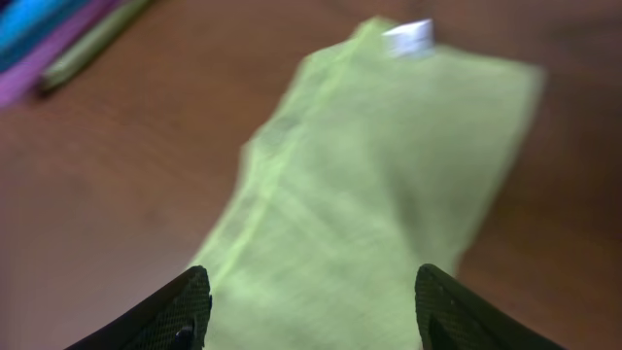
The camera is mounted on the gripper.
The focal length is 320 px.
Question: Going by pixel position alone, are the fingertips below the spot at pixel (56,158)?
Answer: yes

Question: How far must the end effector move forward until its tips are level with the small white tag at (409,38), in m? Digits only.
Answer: 0.190

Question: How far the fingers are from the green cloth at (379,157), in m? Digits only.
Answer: 0.146

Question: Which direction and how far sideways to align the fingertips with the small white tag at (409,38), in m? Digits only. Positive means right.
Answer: 0.076

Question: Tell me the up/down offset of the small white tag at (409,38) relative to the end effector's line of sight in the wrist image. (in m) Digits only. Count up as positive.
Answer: 0.066

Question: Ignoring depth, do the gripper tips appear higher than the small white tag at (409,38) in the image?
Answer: no

